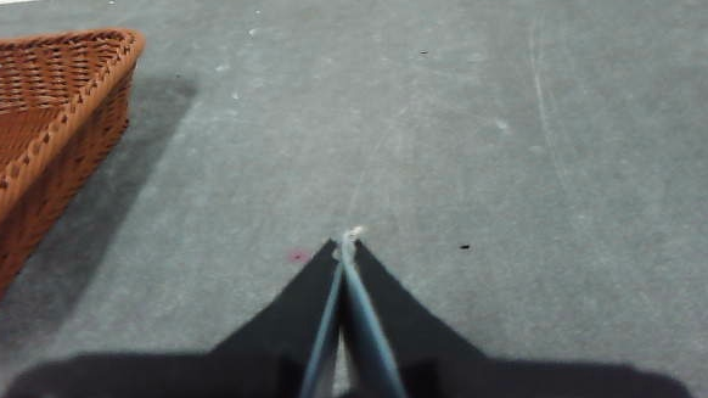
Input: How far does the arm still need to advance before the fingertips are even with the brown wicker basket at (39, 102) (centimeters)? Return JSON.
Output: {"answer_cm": 31.2}
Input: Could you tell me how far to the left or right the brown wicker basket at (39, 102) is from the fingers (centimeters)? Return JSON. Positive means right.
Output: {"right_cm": -25.0}
